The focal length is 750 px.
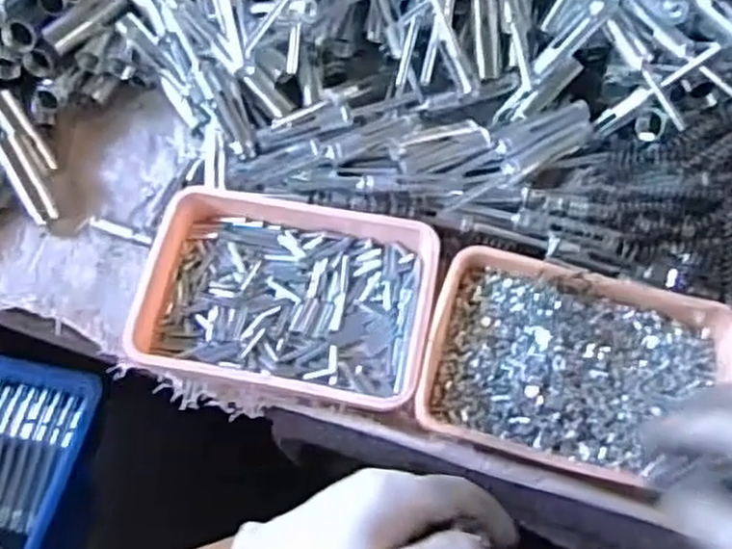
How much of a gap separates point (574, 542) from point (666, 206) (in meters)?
0.254

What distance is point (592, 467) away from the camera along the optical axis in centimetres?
48.3

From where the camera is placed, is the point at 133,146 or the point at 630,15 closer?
the point at 630,15

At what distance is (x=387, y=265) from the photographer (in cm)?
55.7

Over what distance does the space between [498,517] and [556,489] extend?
0.127 m

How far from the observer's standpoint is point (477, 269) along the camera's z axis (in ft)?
1.785

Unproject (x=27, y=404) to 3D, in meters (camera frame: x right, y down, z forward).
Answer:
(-0.334, 0.128, 0.741)

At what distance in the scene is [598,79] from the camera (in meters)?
0.611

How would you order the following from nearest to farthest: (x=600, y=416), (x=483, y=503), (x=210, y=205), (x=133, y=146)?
(x=483, y=503), (x=600, y=416), (x=210, y=205), (x=133, y=146)

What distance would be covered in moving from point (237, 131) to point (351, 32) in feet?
0.431

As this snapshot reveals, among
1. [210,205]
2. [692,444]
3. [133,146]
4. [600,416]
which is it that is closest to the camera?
[692,444]

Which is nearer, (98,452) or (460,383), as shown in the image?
(460,383)

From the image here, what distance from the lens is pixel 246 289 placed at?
54.8 centimetres

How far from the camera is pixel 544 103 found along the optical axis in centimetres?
60.2

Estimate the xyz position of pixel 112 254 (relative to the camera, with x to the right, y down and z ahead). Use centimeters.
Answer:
(-19.5, -1.5, 57.8)

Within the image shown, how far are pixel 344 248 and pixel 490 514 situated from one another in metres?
0.242

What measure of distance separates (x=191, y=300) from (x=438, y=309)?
0.581 ft

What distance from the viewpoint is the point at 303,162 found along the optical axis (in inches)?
23.23

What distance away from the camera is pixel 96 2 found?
23.81 inches

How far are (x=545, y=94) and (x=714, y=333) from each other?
0.729 ft

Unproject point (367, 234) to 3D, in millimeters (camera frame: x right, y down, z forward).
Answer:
(1, -30, 567)

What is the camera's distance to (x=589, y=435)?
1.610ft

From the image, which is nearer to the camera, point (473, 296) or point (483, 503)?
point (483, 503)
